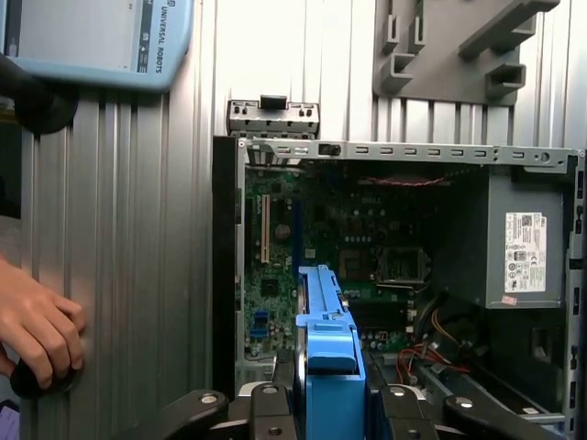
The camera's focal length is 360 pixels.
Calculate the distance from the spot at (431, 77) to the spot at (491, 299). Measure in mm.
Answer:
It comes to 309 millimetres.
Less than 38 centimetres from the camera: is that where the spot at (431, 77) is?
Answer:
No.
